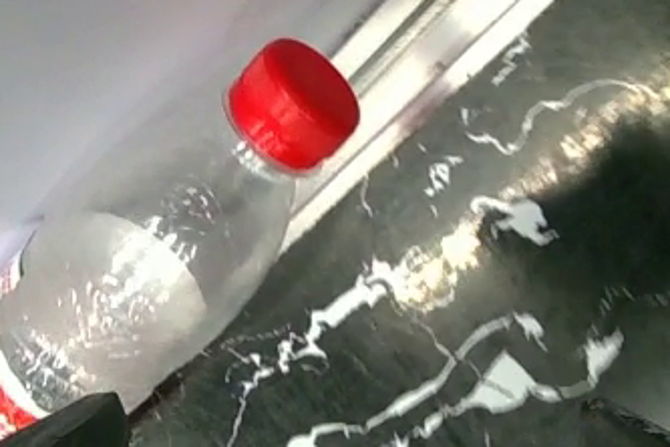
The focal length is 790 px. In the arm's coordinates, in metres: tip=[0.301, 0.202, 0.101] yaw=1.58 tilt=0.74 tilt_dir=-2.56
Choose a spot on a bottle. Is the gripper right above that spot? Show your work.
Bottle: pixel (123, 286)
Where the gripper would land: (483, 308)
Offset right in the picture ≈ -0.096 m
Offset up in the picture ≈ 0.004 m
Picture right, in the arm's axes = (cos(yaw), sin(yaw)) = (cos(1.58), sin(1.58)) = (-0.009, 1.000)
Picture up, in the arm's axes = (-sin(yaw), cos(yaw)) = (-1.000, -0.009)
Move = offset right * picture right + offset up * picture up = -0.096 * (-0.009, 1.000) + 0.004 * (-1.000, -0.009) = (-0.003, -0.096) m
New position = tip + move = (0.301, 0.202) + (-0.003, -0.096) = (0.298, 0.106) m
Length of the move = sqrt((-0.003)^2 + (-0.096)^2) = 0.096 m
Lined up (within 0.02 m)? 0.096 >= 0.02, so no
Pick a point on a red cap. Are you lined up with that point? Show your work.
Red cap: pixel (294, 105)
Where the gripper would land: (483, 308)
Offset right in the picture ≈ -0.041 m
Offset up in the picture ≈ 0.055 m
Picture right, in the arm's axes = (cos(yaw), sin(yaw)) = (cos(1.58), sin(1.58)) = (-0.009, 1.000)
Picture up, in the arm's axes = (-sin(yaw), cos(yaw)) = (-1.000, -0.009)
Move = offset right * picture right + offset up * picture up = -0.041 * (-0.009, 1.000) + 0.055 * (-1.000, -0.009) = (-0.055, -0.041) m
New position = tip + move = (0.301, 0.202) + (-0.055, -0.041) = (0.246, 0.161) m
Length of the move = sqrt((-0.055)^2 + (-0.041)^2) = 0.069 m
Lined up (within 0.02 m)? 0.069 >= 0.02, so no
